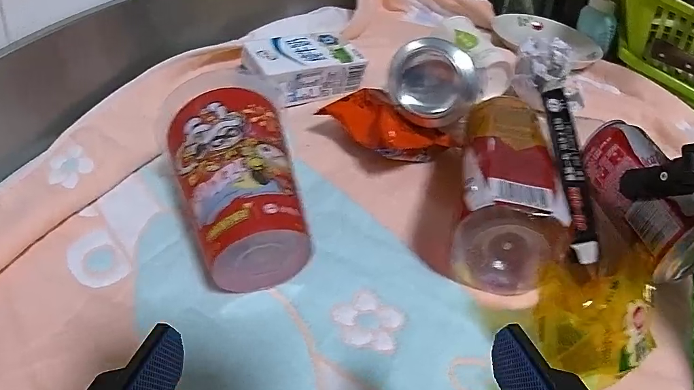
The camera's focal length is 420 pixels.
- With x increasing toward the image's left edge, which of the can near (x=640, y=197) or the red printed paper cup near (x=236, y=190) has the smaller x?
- The can.
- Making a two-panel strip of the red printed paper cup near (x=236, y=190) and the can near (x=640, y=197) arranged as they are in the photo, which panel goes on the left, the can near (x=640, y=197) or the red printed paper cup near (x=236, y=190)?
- The red printed paper cup.
